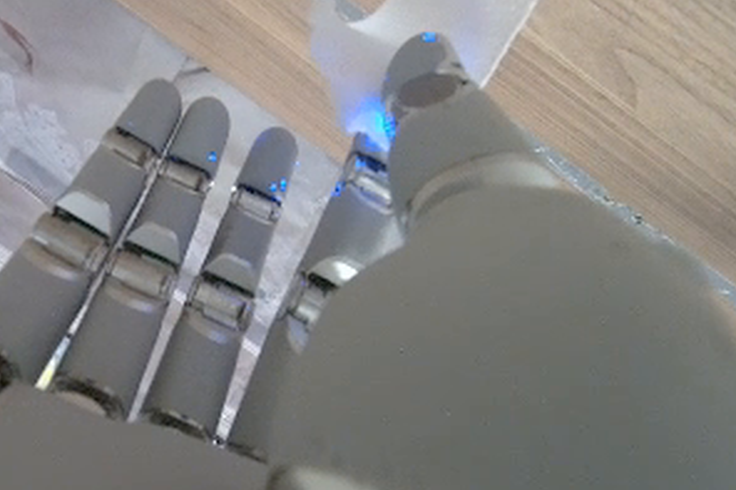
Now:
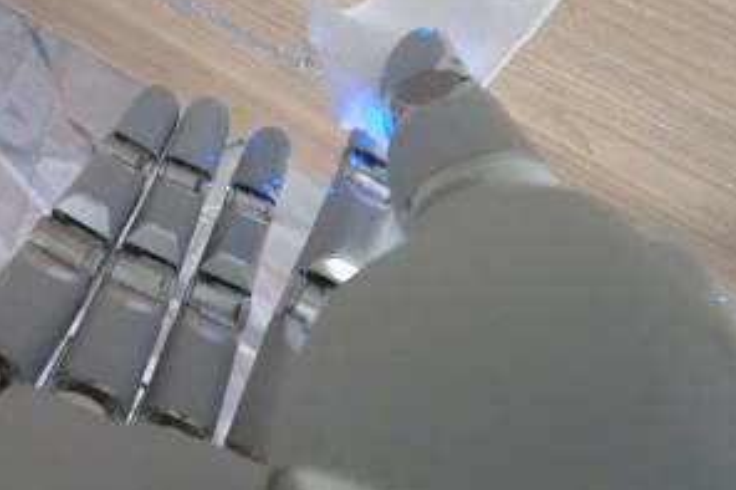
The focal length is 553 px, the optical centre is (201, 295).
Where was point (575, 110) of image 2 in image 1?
[635, 46]
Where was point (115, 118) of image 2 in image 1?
[57, 24]
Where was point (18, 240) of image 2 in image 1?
out of view
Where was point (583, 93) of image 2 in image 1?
[655, 20]
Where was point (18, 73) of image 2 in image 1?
out of view
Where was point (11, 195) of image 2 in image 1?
out of view
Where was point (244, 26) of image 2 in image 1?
out of view
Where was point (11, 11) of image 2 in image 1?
out of view
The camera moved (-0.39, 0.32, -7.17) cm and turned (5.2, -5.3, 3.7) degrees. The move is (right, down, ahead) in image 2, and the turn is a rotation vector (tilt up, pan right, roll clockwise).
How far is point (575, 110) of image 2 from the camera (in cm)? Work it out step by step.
Match in image 1: (635, 46)
Lens distortion: small, but non-square pixels can throw off triangulation
Depth ≈ 28.7 cm
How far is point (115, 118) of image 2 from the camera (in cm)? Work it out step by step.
Match in image 1: (57, 24)
Lens distortion: small, but non-square pixels can throw off triangulation
Depth ≈ 66.0 cm
